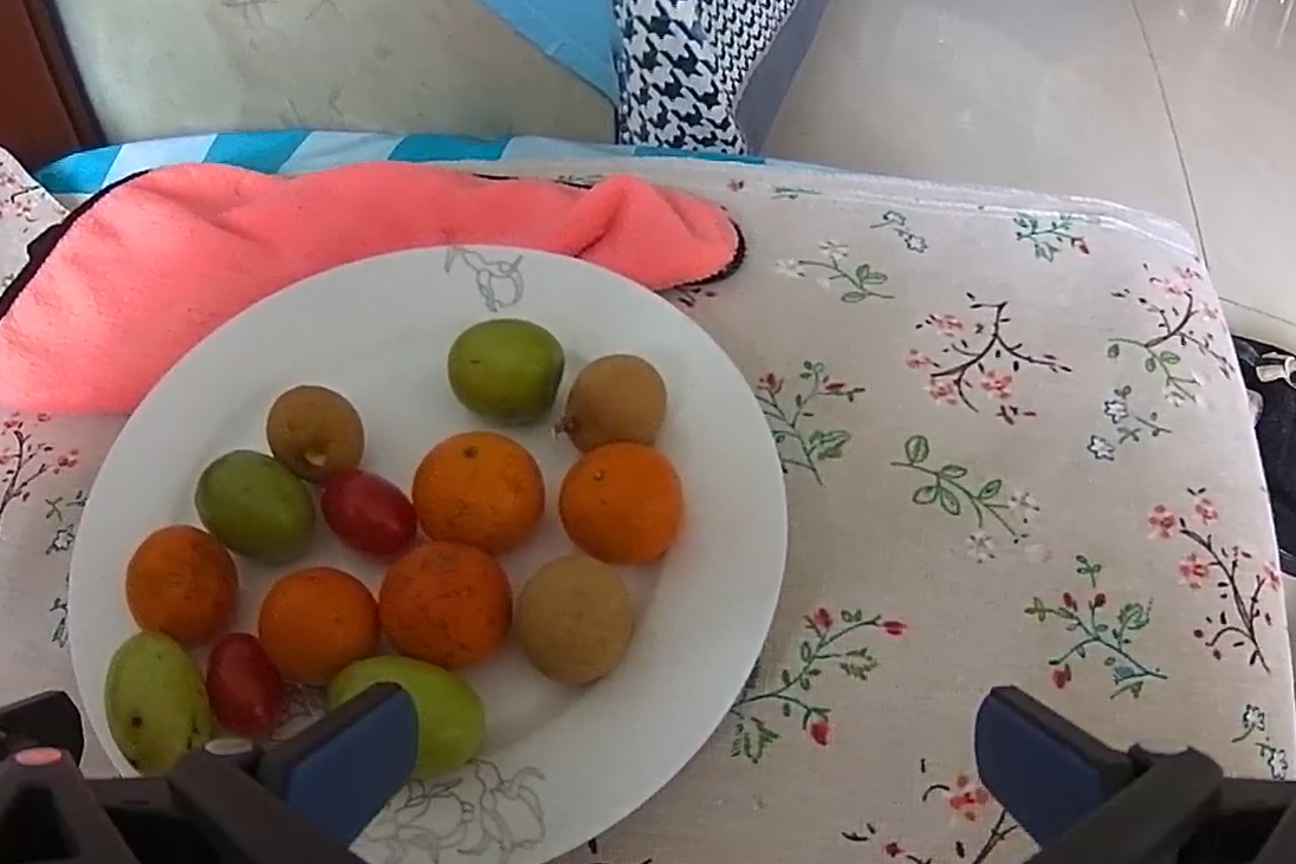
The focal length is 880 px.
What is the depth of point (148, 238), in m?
0.276
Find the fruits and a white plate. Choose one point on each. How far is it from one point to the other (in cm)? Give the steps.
Fruits: at (461, 521), depth ≈ 21.1 cm
White plate: at (707, 448), depth ≈ 24.0 cm
Difference in the image plane ≈ 6.4 cm
Depth difference = 24.0 - 21.1 = 2.9 cm
Total distance = sqrt(difference in the image plane^2 + depth difference^2) = sqrt(6.4^2 + 2.9^2) = 7.0 cm
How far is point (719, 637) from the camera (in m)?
0.207
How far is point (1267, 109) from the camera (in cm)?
108.5
